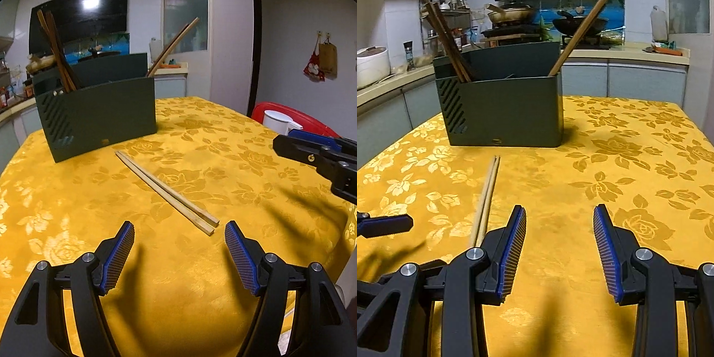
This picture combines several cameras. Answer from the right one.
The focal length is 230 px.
1. What distance separates the point at 566,98 from the camera?
Options: 58.2 centimetres | 85.2 centimetres | 39.7 centimetres | 124.9 centimetres
58.2 centimetres
2. How far back from the lens is the point at 669,56?
Options: 113.9 centimetres | 77.0 centimetres | 168.5 centimetres | 52.0 centimetres
77.0 centimetres
3. Based on this photo, what's the distance between the point at 566,98 and the point at 647,188?
Options: 9.6 centimetres | 19.7 centimetres | 40.4 centimetres | 4.7 centimetres
40.4 centimetres
4. distance from camera to the point at 595,139?
Options: 76.6 centimetres | 37.2 centimetres | 158.0 centimetres
37.2 centimetres
